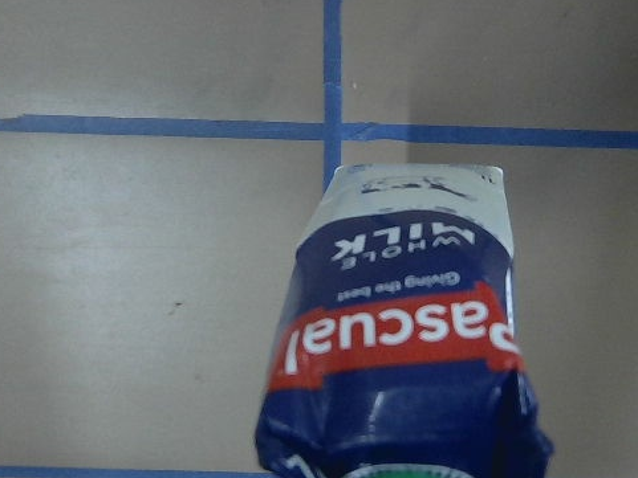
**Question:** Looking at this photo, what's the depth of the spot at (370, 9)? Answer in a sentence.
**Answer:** I'd estimate 32.8 cm.

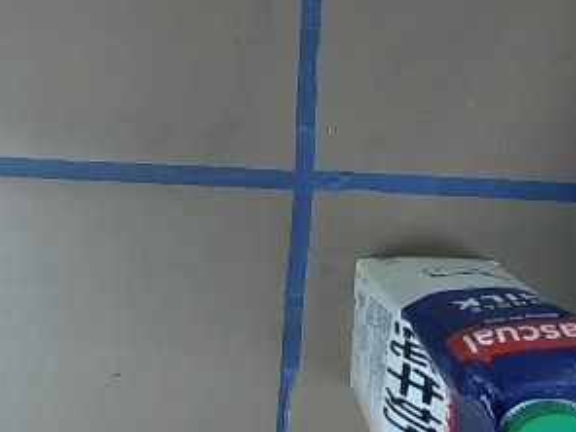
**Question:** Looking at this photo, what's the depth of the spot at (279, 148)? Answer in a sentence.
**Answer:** I'd estimate 46.7 cm.

